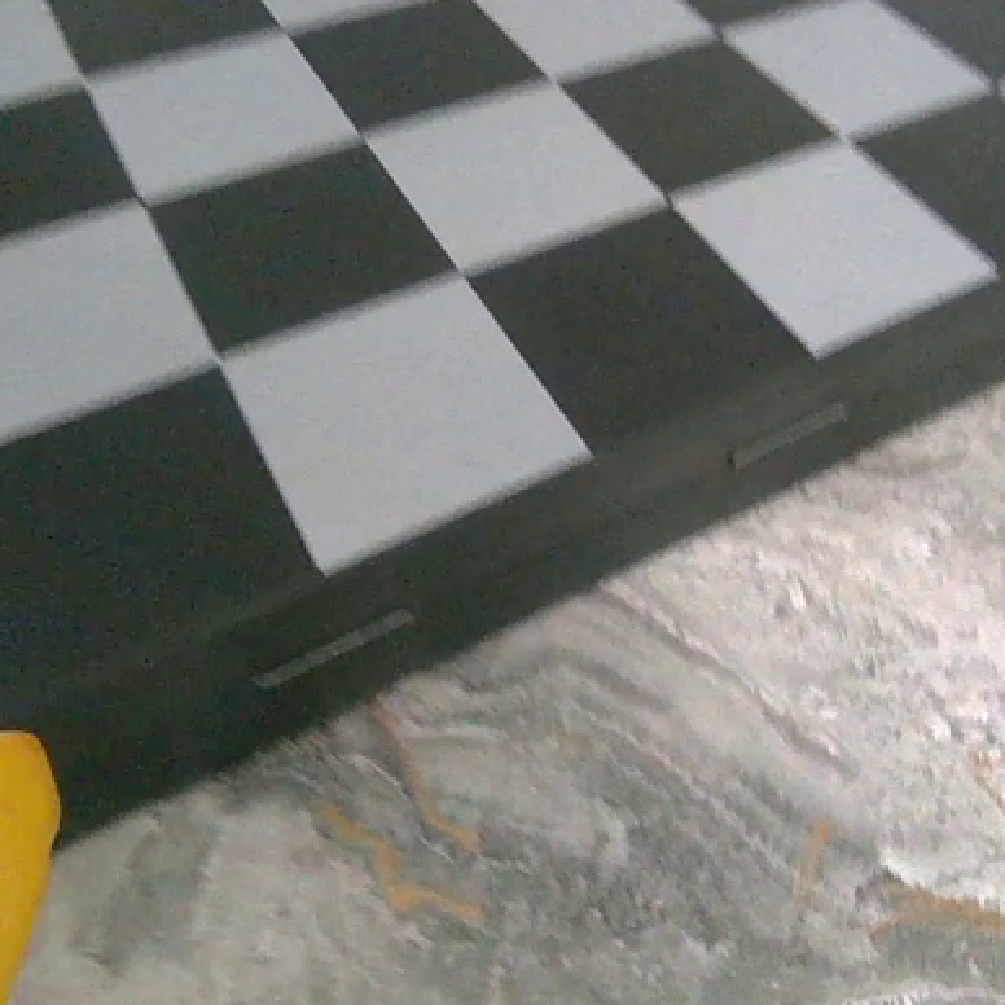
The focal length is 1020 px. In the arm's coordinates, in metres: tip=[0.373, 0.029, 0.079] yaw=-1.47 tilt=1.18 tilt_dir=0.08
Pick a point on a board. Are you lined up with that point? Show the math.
Board: at (231, 299)
Where the gripper would land if lowered vertically: (532, 959)
Gap right in the picture ≈ -0.049 m
Gap up in the picture ≈ 0.080 m
Picture right, in the arm's axes = (cos(yaw), sin(yaw)) = (cos(-1.47), sin(-1.47)) = (0.101, -0.995)
Picture up, in the arm's axes = (-sin(yaw), cos(yaw)) = (0.995, 0.101)
Move = gap right × picture right + gap up × picture up = -0.049 × (0.101, -0.995) + 0.080 × (0.995, 0.101) = (0.075, 0.057) m
Target = tip + move = (0.373, 0.029) + (0.075, 0.057) = (0.448, 0.086) m
Distance to move = √(0.075² + 0.057²) = 0.094 m
Lined up (within 0.02 m)? 0.094 ≥ 0.02, so no
